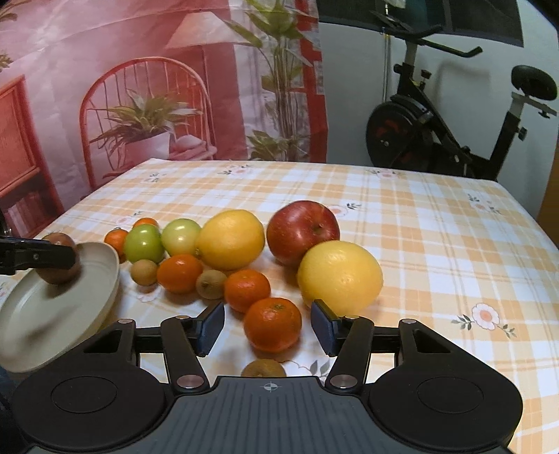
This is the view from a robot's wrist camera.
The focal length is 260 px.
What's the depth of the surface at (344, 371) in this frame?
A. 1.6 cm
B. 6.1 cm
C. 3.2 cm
B.
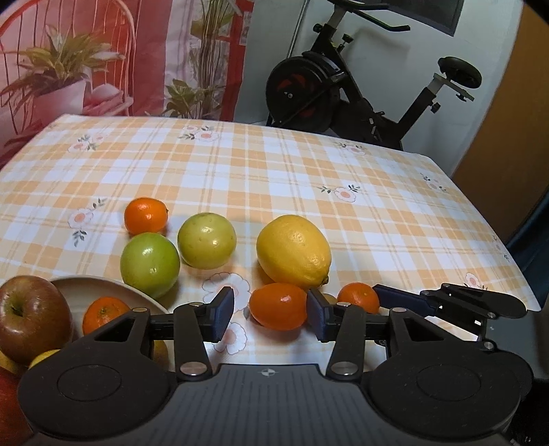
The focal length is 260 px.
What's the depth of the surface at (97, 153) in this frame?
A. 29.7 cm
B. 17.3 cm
A.
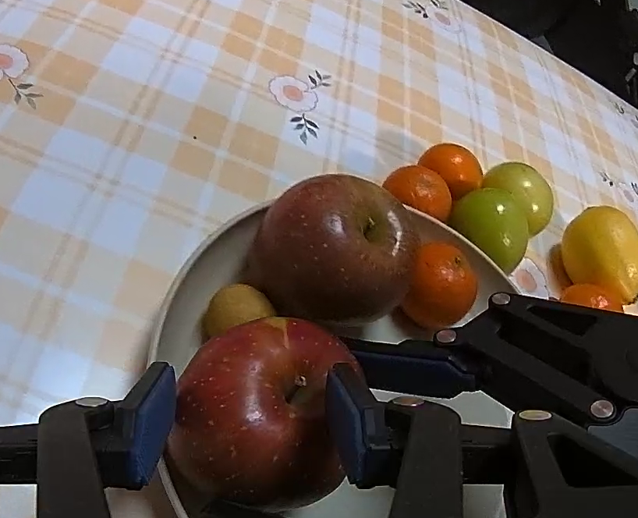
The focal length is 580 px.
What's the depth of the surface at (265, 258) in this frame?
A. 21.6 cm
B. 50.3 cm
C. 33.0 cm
A.
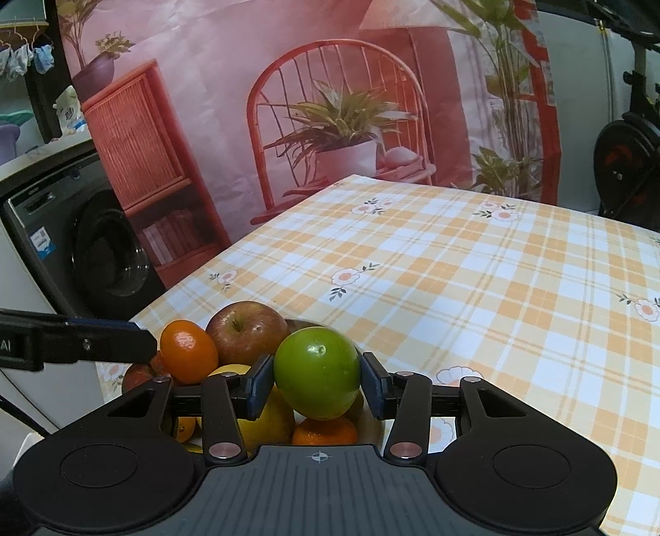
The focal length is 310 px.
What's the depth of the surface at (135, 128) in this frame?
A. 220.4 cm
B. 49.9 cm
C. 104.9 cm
B.
